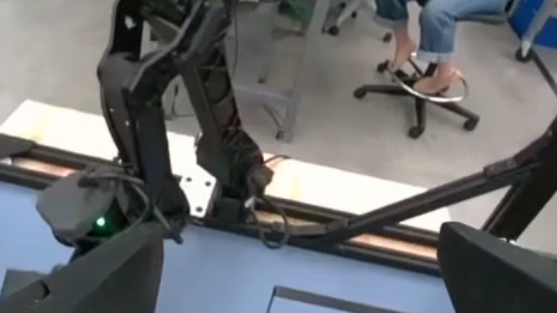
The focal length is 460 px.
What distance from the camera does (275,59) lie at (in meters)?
2.596

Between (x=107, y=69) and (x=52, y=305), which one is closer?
(x=52, y=305)

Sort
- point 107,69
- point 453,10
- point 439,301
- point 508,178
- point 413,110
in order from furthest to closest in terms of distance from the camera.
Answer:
1. point 413,110
2. point 453,10
3. point 439,301
4. point 508,178
5. point 107,69

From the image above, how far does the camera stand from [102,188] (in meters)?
0.445

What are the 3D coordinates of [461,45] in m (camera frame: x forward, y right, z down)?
(3.422, 1.345, -0.815)

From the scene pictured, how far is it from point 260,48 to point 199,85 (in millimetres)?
2301

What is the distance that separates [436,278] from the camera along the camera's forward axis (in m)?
0.701

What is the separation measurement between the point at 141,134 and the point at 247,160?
197 mm

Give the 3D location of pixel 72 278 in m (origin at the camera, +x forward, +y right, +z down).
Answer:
(0.074, -0.034, 0.020)

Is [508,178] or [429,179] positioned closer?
[508,178]

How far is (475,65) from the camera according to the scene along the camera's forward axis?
3.201 metres

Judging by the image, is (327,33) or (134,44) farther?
(327,33)

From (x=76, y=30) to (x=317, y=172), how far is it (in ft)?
7.769

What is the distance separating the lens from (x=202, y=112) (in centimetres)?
49.1

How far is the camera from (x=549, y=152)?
0.517m

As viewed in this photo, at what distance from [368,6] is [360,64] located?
0.816 meters

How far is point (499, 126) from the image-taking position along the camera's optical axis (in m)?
2.645

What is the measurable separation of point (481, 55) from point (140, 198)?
3.384 m

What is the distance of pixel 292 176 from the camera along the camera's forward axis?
0.796m

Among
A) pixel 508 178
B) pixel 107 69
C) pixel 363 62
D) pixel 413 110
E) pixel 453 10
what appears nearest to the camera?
pixel 107 69

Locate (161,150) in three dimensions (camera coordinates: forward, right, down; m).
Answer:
(0.458, -0.119, -0.006)

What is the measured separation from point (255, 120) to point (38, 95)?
1042mm

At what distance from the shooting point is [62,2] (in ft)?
9.454
